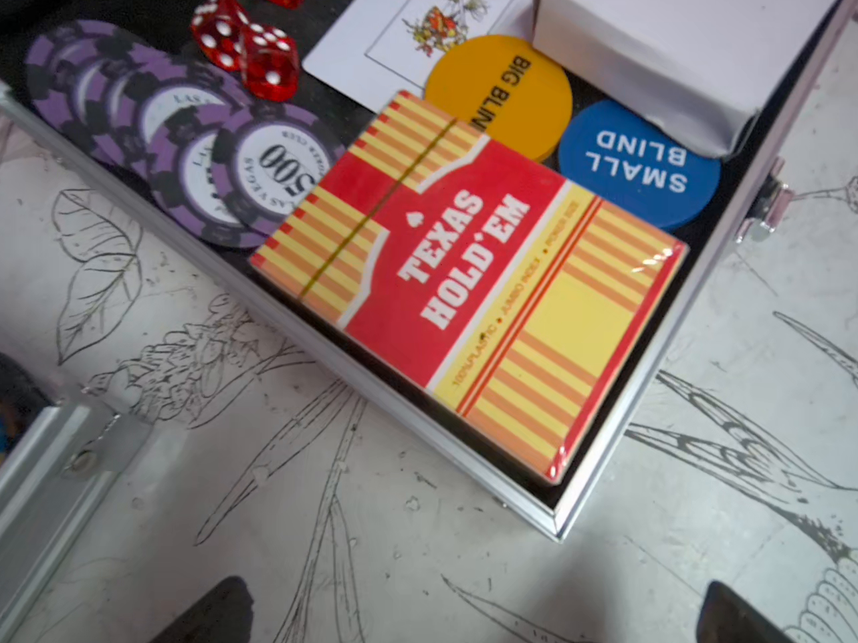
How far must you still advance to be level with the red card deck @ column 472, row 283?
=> 43 millimetres
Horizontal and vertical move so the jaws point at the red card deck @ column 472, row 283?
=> left 1 millimetre, then up 52 millimetres
